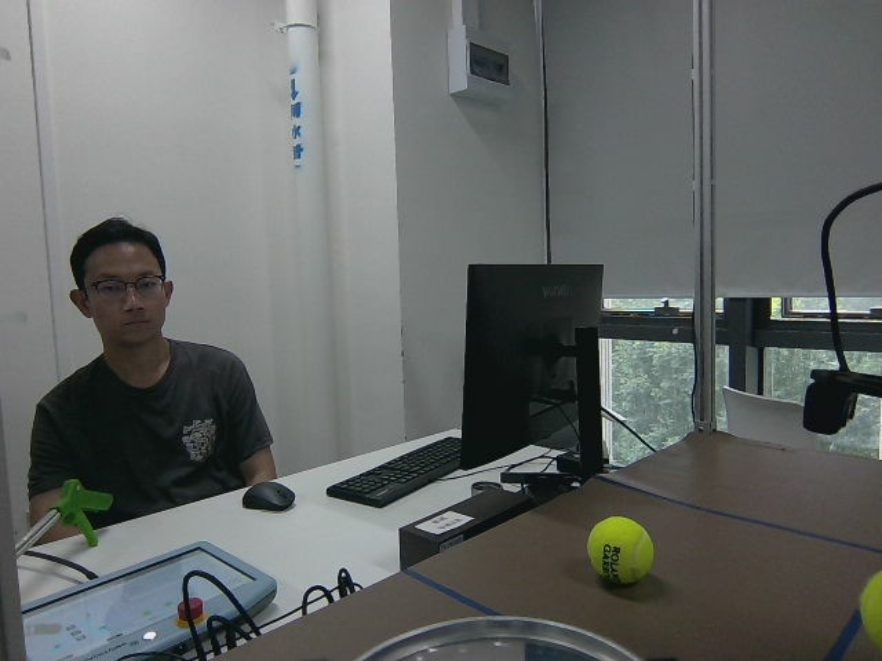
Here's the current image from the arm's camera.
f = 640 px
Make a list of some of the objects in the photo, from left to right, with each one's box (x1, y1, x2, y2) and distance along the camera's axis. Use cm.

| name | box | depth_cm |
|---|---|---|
| black computer mouse | [243, 481, 295, 511] | 121.5 |
| black keyboard | [327, 437, 460, 507] | 127.9 |
| black box | [400, 489, 533, 569] | 91.0 |
| white electrical box | [448, 25, 511, 101] | 248.1 |
| black computer monitor | [460, 264, 604, 479] | 111.1 |
| yellow tennis ball | [587, 516, 655, 585] | 66.6 |
| white chair | [722, 387, 823, 449] | 193.3 |

